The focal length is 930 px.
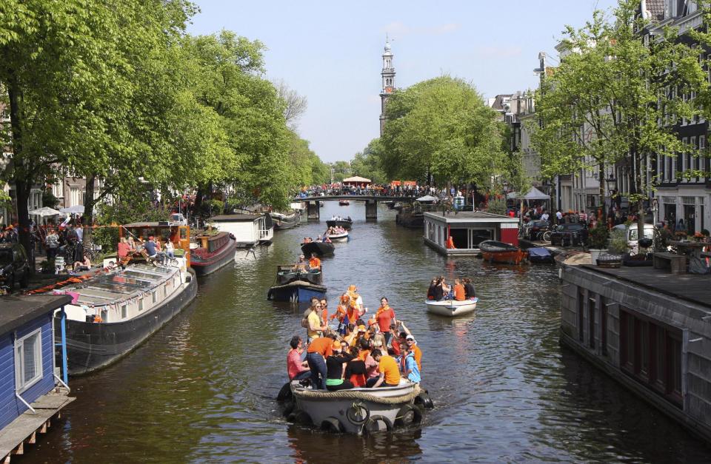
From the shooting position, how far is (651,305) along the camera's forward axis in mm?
22500

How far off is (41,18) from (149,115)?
485 inches

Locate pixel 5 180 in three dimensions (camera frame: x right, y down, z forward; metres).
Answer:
(-12.40, -1.84, 32.88)

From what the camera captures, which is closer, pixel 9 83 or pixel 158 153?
pixel 9 83

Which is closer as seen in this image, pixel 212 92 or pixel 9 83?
pixel 9 83

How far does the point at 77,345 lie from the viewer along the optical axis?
26859 mm

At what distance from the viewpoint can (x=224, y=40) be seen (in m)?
79.2

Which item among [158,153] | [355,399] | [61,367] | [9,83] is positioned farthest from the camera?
[158,153]

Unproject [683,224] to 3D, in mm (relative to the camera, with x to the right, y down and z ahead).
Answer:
(20757, -469, 58750)

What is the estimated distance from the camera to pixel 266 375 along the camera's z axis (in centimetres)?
2781

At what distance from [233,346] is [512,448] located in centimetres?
1396

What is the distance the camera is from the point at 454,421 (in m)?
23.0

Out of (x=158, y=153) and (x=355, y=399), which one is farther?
(x=158, y=153)

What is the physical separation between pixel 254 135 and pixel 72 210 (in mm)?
21328

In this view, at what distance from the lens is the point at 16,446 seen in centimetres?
1905

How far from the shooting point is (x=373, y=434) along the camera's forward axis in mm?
21078

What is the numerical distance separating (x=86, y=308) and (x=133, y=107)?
14.9 m

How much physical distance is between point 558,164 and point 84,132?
28923 mm

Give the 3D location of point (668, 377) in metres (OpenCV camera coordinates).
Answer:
(7.36, 3.43, 21.83)

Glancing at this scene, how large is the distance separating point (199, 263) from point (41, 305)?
1270 inches

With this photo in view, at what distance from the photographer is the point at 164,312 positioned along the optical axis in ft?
119

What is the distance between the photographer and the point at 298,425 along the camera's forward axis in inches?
869

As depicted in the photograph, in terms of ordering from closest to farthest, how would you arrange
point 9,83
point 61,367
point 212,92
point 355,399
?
point 355,399 → point 61,367 → point 9,83 → point 212,92
